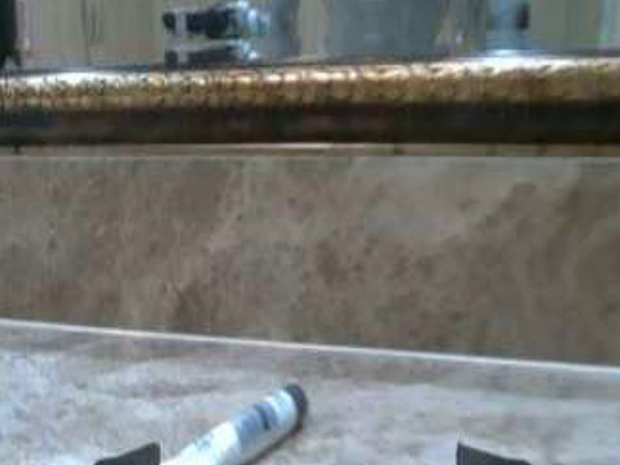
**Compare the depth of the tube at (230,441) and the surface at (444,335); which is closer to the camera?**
The tube at (230,441).

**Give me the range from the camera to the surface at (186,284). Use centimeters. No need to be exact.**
About 55 centimeters.

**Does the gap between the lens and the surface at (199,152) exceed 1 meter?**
No.

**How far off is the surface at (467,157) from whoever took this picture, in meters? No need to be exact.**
About 0.49 meters.

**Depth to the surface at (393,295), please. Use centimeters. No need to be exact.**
About 51 centimeters.

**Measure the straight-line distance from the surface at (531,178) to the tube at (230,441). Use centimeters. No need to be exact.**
About 28 centimeters.

